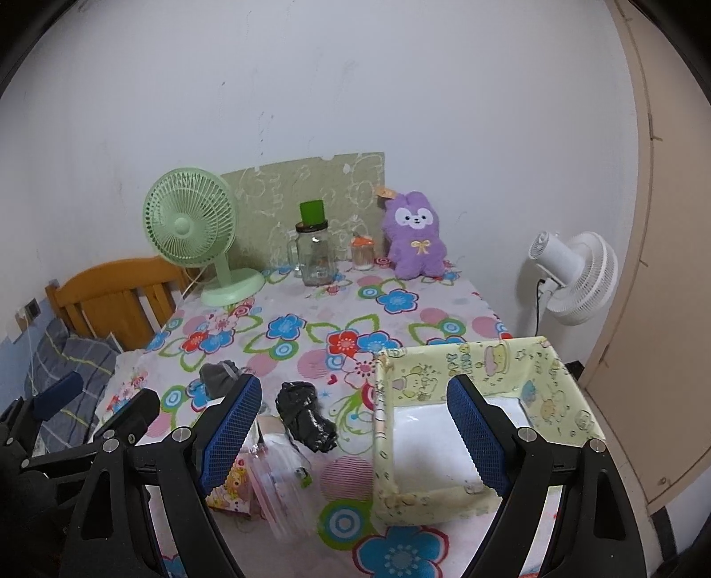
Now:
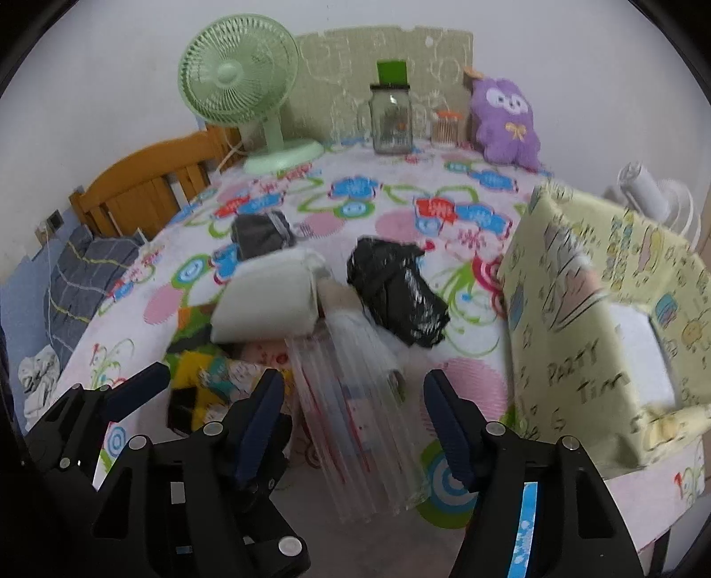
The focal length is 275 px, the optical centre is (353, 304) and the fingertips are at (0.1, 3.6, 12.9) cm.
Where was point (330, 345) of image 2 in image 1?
[265, 455]
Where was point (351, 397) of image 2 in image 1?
[276, 482]
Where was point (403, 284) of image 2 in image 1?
[306, 417]
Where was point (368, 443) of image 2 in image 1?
[286, 504]
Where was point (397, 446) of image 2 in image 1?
[300, 506]
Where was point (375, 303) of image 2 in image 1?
[292, 427]
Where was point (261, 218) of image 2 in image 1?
[219, 368]
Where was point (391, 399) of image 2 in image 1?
[297, 483]
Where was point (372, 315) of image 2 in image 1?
[292, 433]
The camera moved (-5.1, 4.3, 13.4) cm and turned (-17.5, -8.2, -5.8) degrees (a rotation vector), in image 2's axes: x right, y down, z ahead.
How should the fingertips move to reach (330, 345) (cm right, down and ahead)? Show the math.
In image 1: (265, 455)
Lens distortion: too large to triangulate
Estimated depth ≈ 15.6 cm
Right of the camera = (x - centre x) · depth / focal length = (330 - 353) · 15.6 / 275 = -1.3 cm
Down from the camera = (y - centre y) · depth / focal length = (345 - 304) · 15.6 / 275 = 2.3 cm
Offset = (right, down, depth) - fingertips = (-1.3, 2.3, 15.6) - (0.1, 3.6, 12.9) = (-1.4, -1.3, 2.7) cm
If I closed now, would that point be between the fingertips? no
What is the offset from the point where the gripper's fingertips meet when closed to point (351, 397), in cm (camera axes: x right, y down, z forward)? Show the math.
In image 1: (276, 482)
Lens distortion: too large to triangulate
Estimated depth ≈ 12.9 cm
Right of the camera = (x - centre x) · depth / focal length = (351 - 353) · 12.9 / 275 = -0.1 cm
Down from the camera = (y - centre y) · depth / focal length = (397 - 304) · 12.9 / 275 = 4.4 cm
Offset = (right, down, depth) - fingertips = (-0.1, 4.4, 12.9) - (0.1, 3.6, 12.9) = (-0.2, 0.8, 0.0) cm
If I closed now, would that point be between the fingertips? yes
